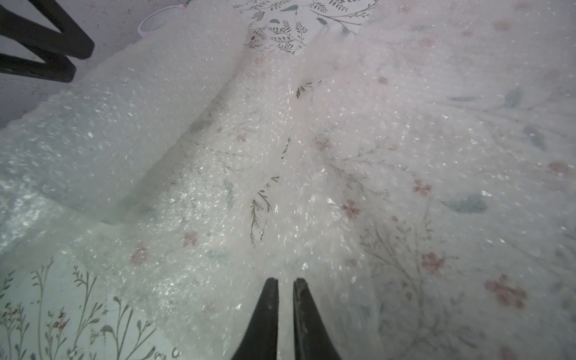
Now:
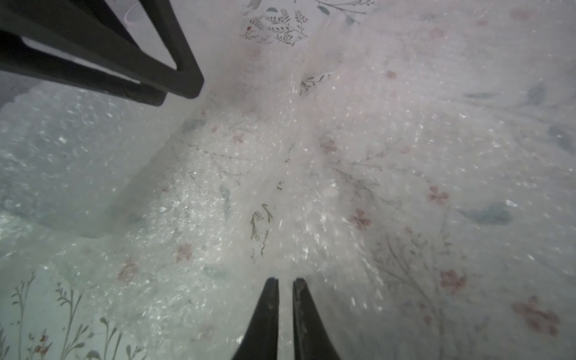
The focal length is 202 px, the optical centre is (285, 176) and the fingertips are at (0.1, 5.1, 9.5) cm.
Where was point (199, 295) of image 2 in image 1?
[203, 273]
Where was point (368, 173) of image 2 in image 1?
[359, 168]
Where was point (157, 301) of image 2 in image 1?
[166, 279]
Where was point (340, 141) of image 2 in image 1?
[334, 138]
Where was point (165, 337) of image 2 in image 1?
[173, 309]
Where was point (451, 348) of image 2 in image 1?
[429, 319]
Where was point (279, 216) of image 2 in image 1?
[277, 206]
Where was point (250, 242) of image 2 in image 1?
[251, 229]
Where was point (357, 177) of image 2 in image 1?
[349, 171]
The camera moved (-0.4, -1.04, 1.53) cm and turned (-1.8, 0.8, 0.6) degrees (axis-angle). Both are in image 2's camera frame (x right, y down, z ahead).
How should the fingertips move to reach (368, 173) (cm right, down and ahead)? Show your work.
Same point in image 1: (359, 168)
Lens distortion: small
Without the rotation = (359, 168) rotated by (1.8, -0.8, -0.6) degrees = (356, 161)
Shift in x = 356 - 368 = -12 px
Pixels from centre = 356 - 285 = 71 px
Depth = (focal length * move right - pixels from centre * move ahead) / shift = (202 * (-0.4) - 71 * 1.53) / (-12) = (-80.8 - 108.63) / (-12) = -189.43 / (-12) = 15.8 cm
Right of the camera = (x - centre x) * depth / focal length = (368 - 285) * 15.8 / 202 = 6.5 cm
Down from the camera = (y - centre y) * depth / focal length = (173 - 176) * 15.8 / 202 = -0.2 cm
Offset = (right, down, depth) - fingertips = (6.5, -0.2, 15.8) - (0.1, 5.1, 9.5) = (6.4, -5.3, 6.3) cm
Between the fingers? no
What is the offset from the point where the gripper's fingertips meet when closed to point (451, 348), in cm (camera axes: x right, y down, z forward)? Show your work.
Same point in image 1: (429, 319)
Lens distortion: small
Without the rotation = (429, 319) rotated by (1.8, -0.8, -0.6) degrees = (423, 307)
Shift in y = 307 - 348 = -41 px
Pixels from centre = 307 - 176 = 131 px
Depth = (focal length * move down - pixels from centre * move ahead) / shift = (202 * (-1.04) - 131 * 1.53) / (-41) = (-210.08 - 200.43) / (-41) = -410.51 / (-41) = 10.0 cm
Right of the camera ~ 8.3 cm
Down from the camera ~ 8.0 cm
Offset = (right, down, depth) - fingertips = (8.3, 8.0, 10.0) - (0.1, 5.1, 9.5) = (8.2, 2.9, 0.5) cm
Between the fingers? no
